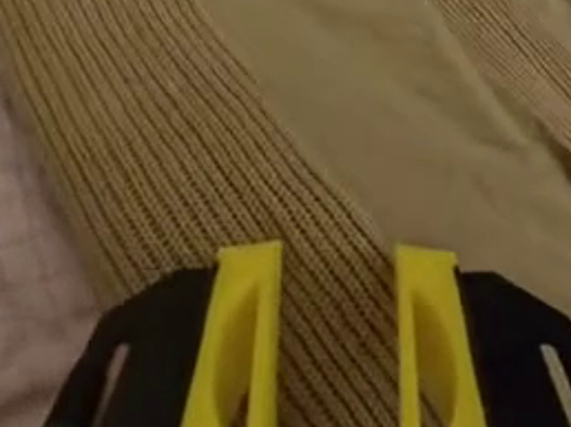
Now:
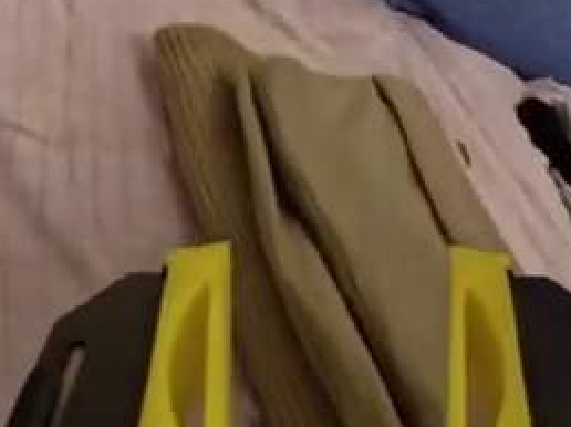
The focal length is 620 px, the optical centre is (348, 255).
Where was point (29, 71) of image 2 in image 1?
out of view
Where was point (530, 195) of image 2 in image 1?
out of view
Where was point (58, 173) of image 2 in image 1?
out of view
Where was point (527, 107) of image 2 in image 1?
out of view
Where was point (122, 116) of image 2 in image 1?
out of view
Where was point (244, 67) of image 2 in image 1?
out of view
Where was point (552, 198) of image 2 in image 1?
out of view
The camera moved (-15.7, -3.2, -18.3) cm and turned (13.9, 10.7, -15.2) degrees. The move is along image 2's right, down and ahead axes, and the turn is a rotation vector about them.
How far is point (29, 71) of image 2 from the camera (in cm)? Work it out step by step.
Same point in image 1: out of view, so can't triangulate
Estimated depth ≈ 54.5 cm
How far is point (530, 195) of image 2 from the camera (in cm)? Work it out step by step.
Same point in image 1: out of view, so can't triangulate
Estimated depth ≈ 117.0 cm
